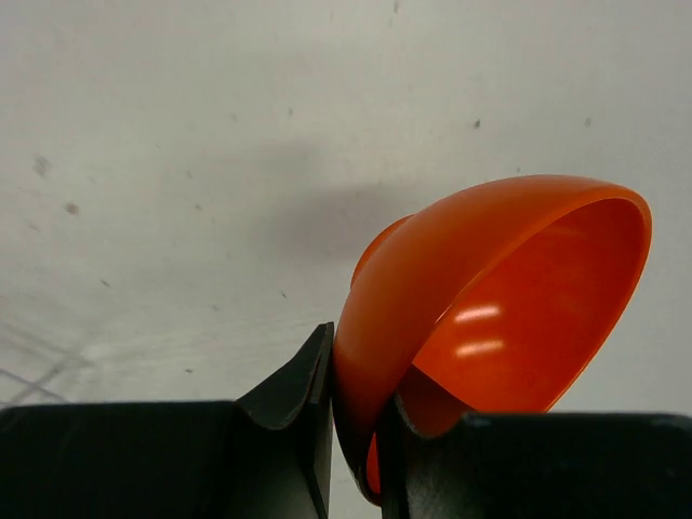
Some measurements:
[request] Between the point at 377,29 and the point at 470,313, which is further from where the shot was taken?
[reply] The point at 377,29.
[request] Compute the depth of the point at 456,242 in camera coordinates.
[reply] 8.5 cm.
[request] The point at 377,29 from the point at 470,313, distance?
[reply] 17.3 cm.
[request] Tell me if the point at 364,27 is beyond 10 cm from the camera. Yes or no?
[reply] Yes.
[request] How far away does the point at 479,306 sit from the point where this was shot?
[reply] 16.3 cm.
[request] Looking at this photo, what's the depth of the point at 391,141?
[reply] 25.5 cm.
